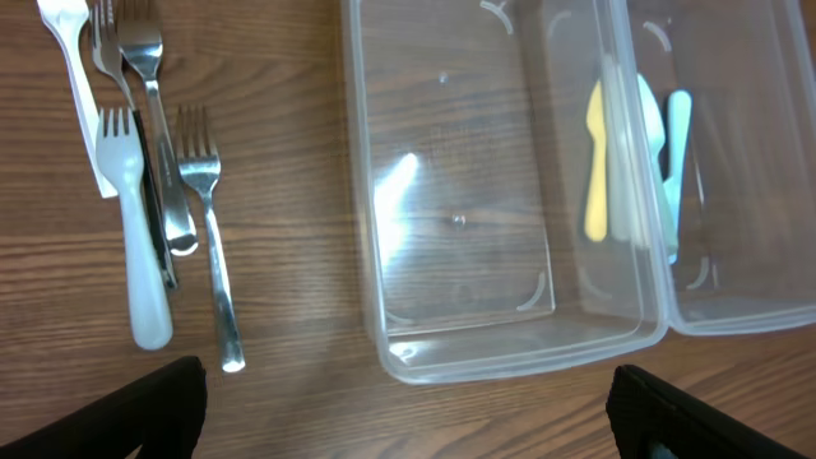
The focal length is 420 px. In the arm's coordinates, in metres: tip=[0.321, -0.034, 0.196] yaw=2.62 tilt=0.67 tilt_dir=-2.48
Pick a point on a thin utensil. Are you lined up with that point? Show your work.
Thin utensil: at (120, 157)
Spot straight below the gripper: (323, 323)
Offset right in the image ≈ -0.133 m
Offset up in the image ≈ 0.105 m
Image right, in the arm's axes = (cos(yaw), sin(yaw)) = (cos(2.62), sin(2.62)) = (-0.867, 0.498)
Image up, in the arm's axes = (-sin(yaw), cos(yaw)) = (-0.498, -0.867)
Move = offset right · image right + offset up · image up = -0.133 · (-0.867, 0.498) + 0.105 · (-0.498, -0.867) = (0.063, -0.157) m
Target = tip + move = (0.321, -0.034) + (0.063, -0.157) = (0.384, -0.191) m
Distance to move = √(0.063² + (-0.157)²) = 0.169 m
Lined up (within 0.02 m)? 0.169 ≥ 0.02, so no
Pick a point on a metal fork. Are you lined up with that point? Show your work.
Metal fork: at (106, 52)
Spot straight below the gripper: (323, 323)
Offset right in the image ≈ -0.150 m
Offset up in the image ≈ 0.177 m
Image right, in the arm's axes = (cos(yaw), sin(yaw)) = (cos(2.62), sin(2.62)) = (-0.867, 0.498)
Image up, in the arm's axes = (-sin(yaw), cos(yaw)) = (-0.498, -0.867)
Move = offset right · image right + offset up · image up = -0.150 · (-0.867, 0.498) + 0.177 · (-0.498, -0.867) = (0.042, -0.228) m
Target = tip + move = (0.321, -0.034) + (0.042, -0.228) = (0.363, -0.262) m
Distance to move = √(0.042² + (-0.228)²) = 0.232 m
Lined up (within 0.02 m)? 0.232 ≥ 0.02, so no
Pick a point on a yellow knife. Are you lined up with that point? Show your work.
Yellow knife: at (596, 222)
Spot straight below the gripper: (323, 323)
Offset right in the image ≈ 0.235 m
Offset up in the image ≈ 0.085 m
Image right, in the arm's axes = (cos(yaw), sin(yaw)) = (cos(2.62), sin(2.62)) = (-0.867, 0.498)
Image up, in the arm's axes = (-sin(yaw), cos(yaw)) = (-0.498, -0.867)
Move = offset right · image right + offset up · image up = 0.235 · (-0.867, 0.498) + 0.085 · (-0.498, -0.867) = (-0.246, 0.043) m
Target = tip + move = (0.321, -0.034) + (-0.246, 0.043) = (0.075, 0.009) m
Distance to move = √((-0.246)² + 0.043²) = 0.250 m
Lined up (within 0.02 m)? 0.250 ≥ 0.02, so no
